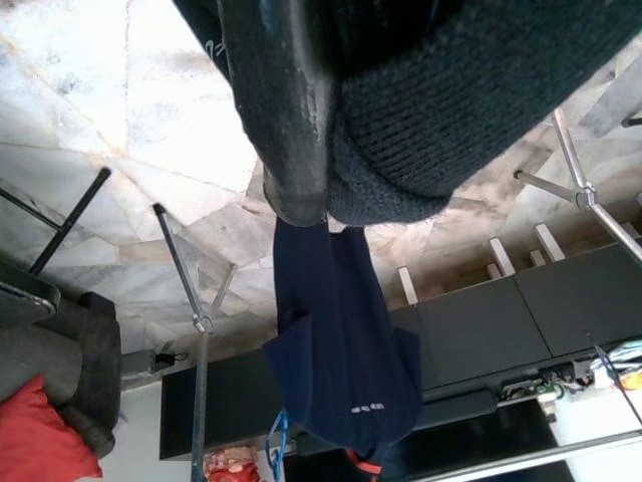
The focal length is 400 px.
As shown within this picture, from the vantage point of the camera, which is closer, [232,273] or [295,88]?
[295,88]

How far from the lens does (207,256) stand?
138.0 centimetres

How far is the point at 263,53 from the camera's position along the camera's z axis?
7.1 cm

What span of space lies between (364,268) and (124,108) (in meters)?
0.683

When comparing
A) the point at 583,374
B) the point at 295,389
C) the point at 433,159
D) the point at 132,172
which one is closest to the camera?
the point at 433,159

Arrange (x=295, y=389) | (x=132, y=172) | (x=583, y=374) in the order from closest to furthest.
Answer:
(x=295, y=389) < (x=132, y=172) < (x=583, y=374)

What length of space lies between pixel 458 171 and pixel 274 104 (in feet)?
0.117

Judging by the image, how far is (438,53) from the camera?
64 mm

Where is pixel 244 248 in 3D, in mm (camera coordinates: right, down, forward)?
(-270, -4, 1389)

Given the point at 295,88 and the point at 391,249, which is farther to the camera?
the point at 391,249

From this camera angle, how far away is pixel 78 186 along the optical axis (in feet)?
3.335

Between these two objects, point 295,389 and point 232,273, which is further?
point 232,273

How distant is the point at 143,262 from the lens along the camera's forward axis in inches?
52.73

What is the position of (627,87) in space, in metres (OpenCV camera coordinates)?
(0.834, -0.443, 1.085)

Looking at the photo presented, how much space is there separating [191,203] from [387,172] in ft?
3.783

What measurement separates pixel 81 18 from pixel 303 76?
879 mm

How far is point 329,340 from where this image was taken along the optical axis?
34.20 inches

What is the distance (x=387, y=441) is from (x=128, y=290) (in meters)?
1.086

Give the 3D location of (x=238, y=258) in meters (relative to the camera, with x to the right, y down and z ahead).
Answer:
(-0.300, 0.032, 1.429)

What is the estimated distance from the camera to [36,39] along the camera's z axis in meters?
0.738

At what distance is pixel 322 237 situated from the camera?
1.033 meters

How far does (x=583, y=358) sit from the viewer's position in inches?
51.35
